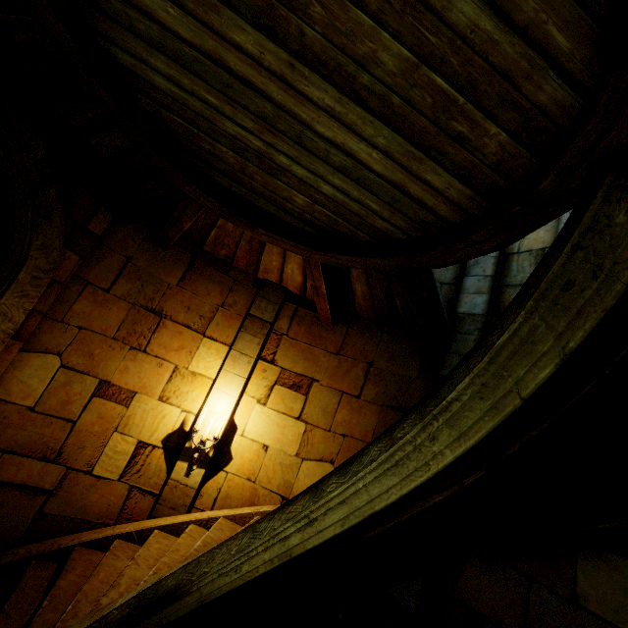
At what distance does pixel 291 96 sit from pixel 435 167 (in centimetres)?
109

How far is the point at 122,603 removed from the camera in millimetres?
2516

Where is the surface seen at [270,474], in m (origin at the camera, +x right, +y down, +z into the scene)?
(-0.72, 2.66, 5.21)

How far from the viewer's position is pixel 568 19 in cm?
132

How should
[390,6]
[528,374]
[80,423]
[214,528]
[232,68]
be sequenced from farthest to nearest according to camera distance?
[80,423], [214,528], [232,68], [528,374], [390,6]

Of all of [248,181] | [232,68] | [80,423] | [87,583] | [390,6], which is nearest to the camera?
[390,6]

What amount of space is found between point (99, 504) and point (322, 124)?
5913mm

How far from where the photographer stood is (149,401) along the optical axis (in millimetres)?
5203

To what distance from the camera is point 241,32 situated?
1859 millimetres

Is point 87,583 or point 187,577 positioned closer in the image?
point 187,577

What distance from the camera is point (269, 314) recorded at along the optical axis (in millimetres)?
5922

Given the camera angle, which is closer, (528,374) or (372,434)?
(528,374)

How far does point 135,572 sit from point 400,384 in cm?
422

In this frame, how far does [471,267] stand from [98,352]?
20.7 ft

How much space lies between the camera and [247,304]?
6027 mm

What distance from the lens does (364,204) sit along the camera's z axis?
2801 mm

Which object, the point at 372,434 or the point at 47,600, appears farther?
the point at 372,434

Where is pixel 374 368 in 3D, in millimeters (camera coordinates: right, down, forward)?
(1068, 963, 5555)

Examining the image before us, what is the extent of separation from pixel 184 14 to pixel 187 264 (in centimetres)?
425

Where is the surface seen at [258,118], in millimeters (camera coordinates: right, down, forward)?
(-419, -1481, 2375)

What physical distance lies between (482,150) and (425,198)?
0.56 m

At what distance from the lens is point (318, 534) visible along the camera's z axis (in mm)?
2520

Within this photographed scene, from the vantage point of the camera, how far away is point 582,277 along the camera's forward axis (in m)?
1.67
